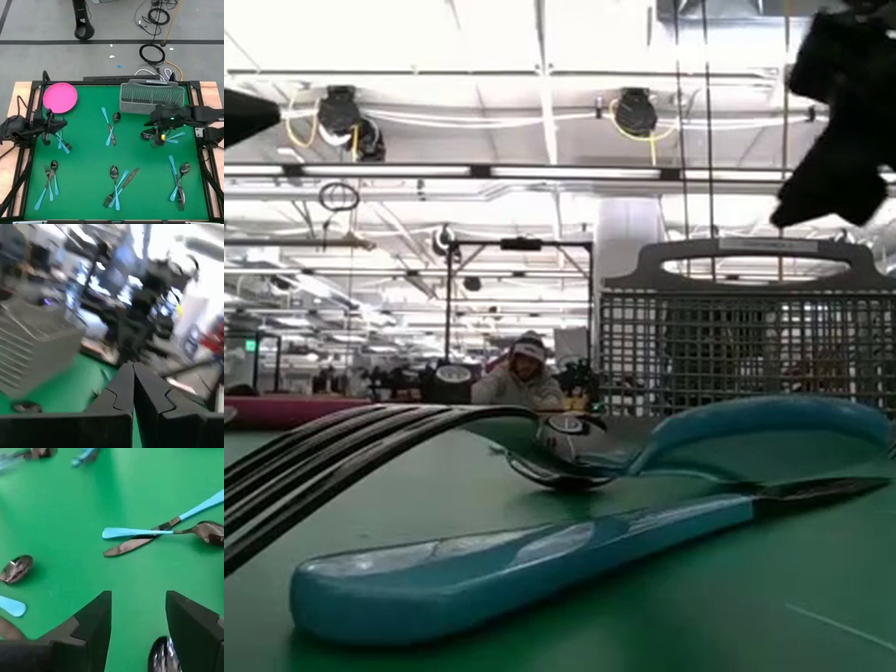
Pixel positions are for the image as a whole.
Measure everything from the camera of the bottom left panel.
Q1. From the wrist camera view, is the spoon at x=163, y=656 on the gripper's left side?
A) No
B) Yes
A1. A

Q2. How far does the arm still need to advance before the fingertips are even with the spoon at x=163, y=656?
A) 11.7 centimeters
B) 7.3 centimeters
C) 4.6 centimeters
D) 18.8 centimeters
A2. B

